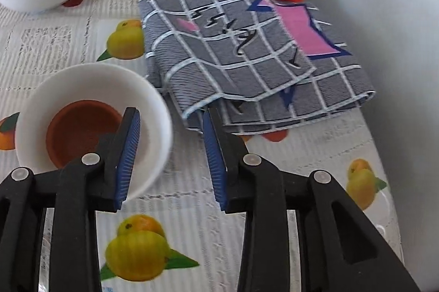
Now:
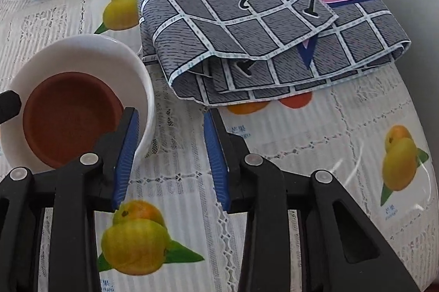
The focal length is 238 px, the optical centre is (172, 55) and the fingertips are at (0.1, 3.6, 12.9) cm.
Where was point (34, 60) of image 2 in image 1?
[49, 83]
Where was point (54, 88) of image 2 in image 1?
[73, 115]
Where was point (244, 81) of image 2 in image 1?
[237, 118]
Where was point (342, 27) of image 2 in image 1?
[318, 77]
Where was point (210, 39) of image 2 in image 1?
[219, 83]
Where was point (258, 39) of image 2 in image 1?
[250, 84]
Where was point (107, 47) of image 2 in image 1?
[120, 77]
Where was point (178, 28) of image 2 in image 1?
[191, 70]
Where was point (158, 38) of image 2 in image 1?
[174, 76]
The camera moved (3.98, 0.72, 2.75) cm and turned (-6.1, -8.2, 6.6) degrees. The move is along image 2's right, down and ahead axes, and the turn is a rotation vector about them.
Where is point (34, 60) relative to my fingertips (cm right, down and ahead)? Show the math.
Same point in image 1: (49, 83)
Lens distortion: too large to triangulate
Depth ≈ 17.2 cm
Right of the camera ≈ -11.3 cm
Down from the camera ≈ 0.4 cm
Offset = (right, down, depth) - fingertips = (-11.3, 0.4, 17.2) - (0.1, 3.6, 12.9) = (-11.4, -3.2, 4.3) cm
If I closed now, would that point be between the fingertips? no
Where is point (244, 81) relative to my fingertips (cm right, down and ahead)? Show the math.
Same point in image 1: (237, 118)
Lens distortion: too large to triangulate
Depth ≈ 17.7 cm
Right of the camera ≈ 5.6 cm
Down from the camera ≈ 2.1 cm
Offset = (right, down, depth) - fingertips = (5.6, 2.1, 17.7) - (0.1, 3.6, 12.9) = (5.5, -1.5, 4.8) cm
If I closed now, would that point be between the fingertips? no
